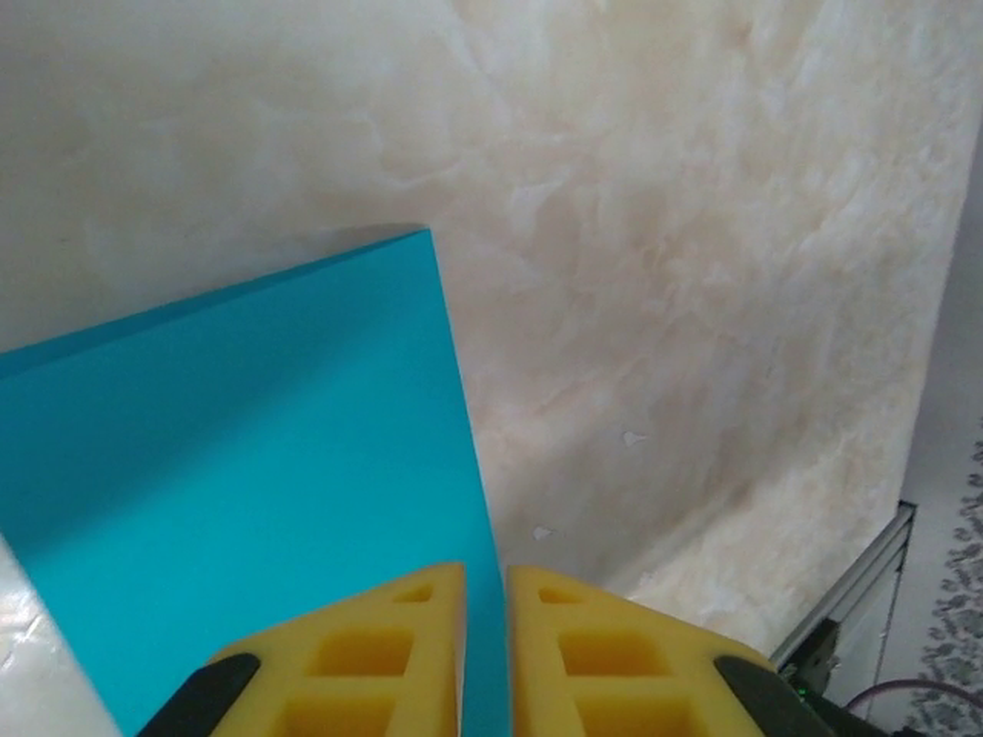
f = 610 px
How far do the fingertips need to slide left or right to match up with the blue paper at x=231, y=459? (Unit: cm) left 5.0 cm
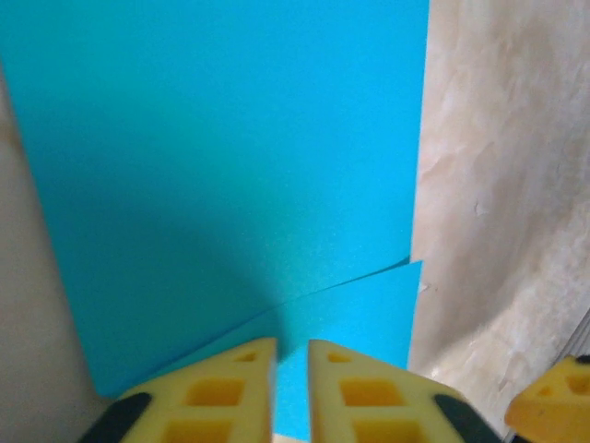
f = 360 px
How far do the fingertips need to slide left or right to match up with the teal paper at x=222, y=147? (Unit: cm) left 1.4 cm
